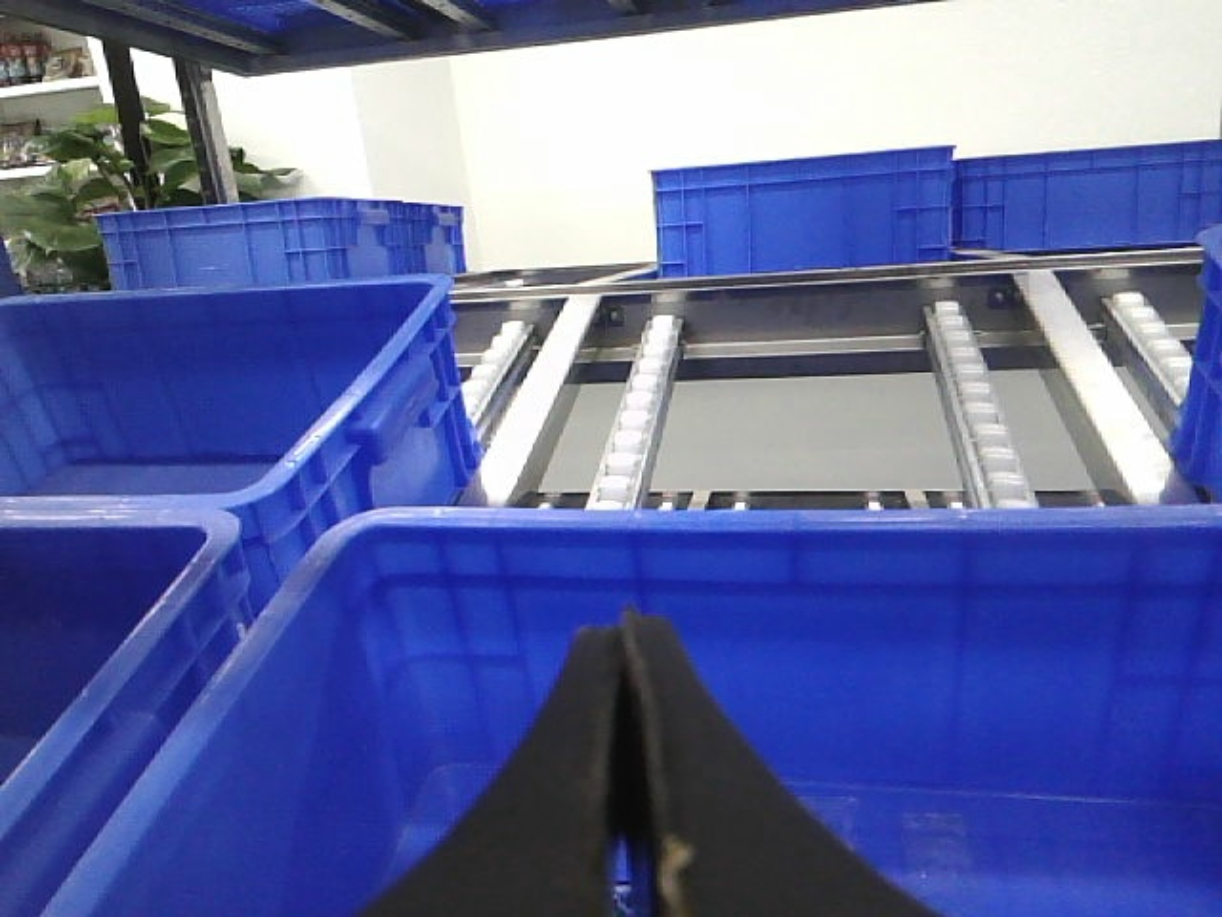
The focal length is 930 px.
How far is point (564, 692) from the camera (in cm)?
9.5
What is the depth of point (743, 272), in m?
1.255
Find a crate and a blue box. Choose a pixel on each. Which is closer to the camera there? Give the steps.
Crate: at (867, 209), depth: about 120.3 cm
Blue box: at (264, 243), depth: about 138.5 cm
Compare the depths: 120.3 < 138.5
Closer: crate
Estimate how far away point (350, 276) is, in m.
1.391
